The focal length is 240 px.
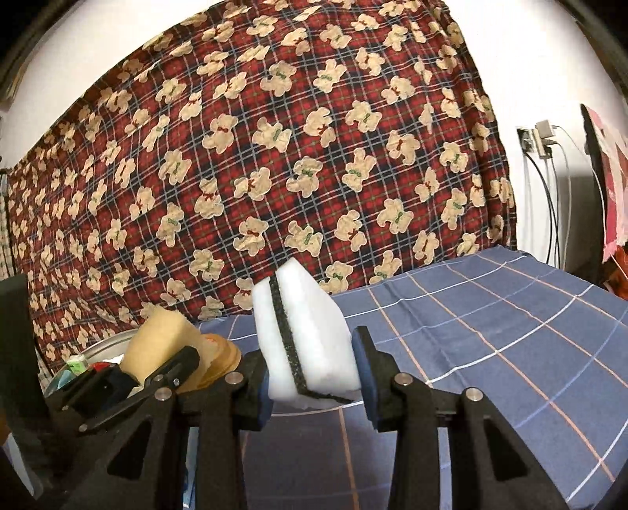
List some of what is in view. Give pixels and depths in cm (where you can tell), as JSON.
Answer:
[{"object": "wall socket", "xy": [544, 139]}, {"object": "red plaid blanket", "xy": [275, 157], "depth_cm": 40.4}, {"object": "white sponge", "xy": [306, 341], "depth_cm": 8.9}]

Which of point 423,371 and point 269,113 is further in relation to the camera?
point 269,113

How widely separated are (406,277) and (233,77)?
537mm

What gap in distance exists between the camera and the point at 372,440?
0.521ft

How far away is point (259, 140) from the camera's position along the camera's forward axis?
391mm

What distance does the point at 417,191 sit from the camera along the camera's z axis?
17.27 inches

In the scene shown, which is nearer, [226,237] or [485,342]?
[485,342]

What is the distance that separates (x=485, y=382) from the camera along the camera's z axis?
17.0cm

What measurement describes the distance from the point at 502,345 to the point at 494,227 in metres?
0.38

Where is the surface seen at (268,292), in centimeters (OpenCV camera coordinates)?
(-2.2, 1.0, 10.7)

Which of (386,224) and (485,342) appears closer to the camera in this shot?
(485,342)

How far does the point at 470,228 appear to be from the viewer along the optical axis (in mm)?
469

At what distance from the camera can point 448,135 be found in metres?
0.41

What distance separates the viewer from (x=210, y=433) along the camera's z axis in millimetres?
50

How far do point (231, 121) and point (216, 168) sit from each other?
3.78 inches

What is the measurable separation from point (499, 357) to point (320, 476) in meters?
0.21

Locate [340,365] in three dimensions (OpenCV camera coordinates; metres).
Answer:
(0.009, 0.037, 0.089)

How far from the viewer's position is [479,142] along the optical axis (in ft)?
1.31
